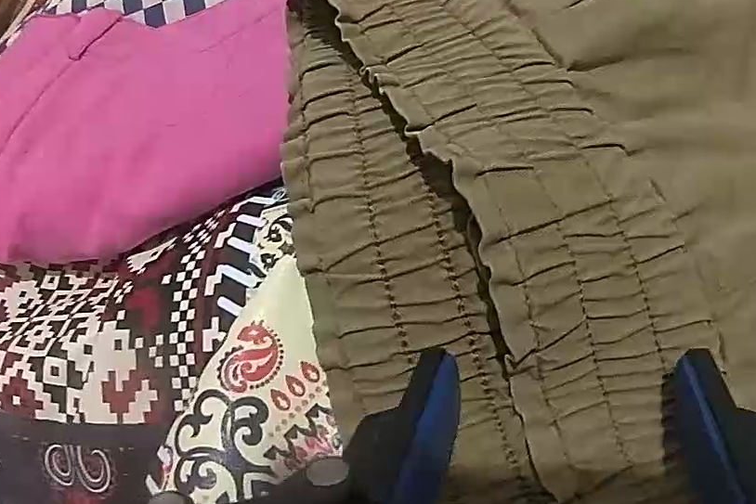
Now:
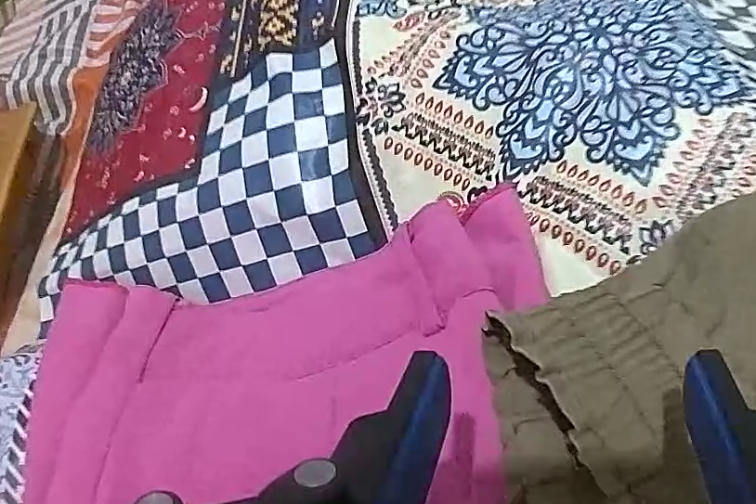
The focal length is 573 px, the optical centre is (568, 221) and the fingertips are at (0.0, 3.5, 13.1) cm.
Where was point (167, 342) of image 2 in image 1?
[105, 40]
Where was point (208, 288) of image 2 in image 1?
[149, 17]
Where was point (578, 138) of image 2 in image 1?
out of view
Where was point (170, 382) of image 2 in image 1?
[100, 61]
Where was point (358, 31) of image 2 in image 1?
out of view
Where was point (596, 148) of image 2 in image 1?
out of view
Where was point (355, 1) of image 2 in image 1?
out of view
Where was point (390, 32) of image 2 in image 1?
out of view
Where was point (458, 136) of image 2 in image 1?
out of view
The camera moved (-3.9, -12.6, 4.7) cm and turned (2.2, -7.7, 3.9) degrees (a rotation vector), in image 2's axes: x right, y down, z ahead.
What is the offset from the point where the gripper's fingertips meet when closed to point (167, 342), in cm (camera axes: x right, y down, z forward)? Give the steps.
In image 1: (105, 40)
Lens distortion: too large to triangulate
Estimated depth ~ 20.4 cm
Right of the camera ~ -17.8 cm
Down from the camera ~ 5.4 cm
Offset = (right, down, depth) - fingertips = (-17.8, 5.4, 20.4) - (0.0, 3.5, 13.1) = (-17.8, 1.9, 7.3) cm
Between the fingers? no
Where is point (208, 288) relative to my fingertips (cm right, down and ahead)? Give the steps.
In image 1: (149, 17)
Lens distortion: too large to triangulate
Estimated depth ~ 23.9 cm
Right of the camera ~ -17.7 cm
Down from the camera ~ 3.3 cm
Offset = (right, down, depth) - fingertips = (-17.7, 3.3, 23.9) - (0.0, 3.5, 13.1) = (-17.7, -0.2, 10.8) cm
Between the fingers? no
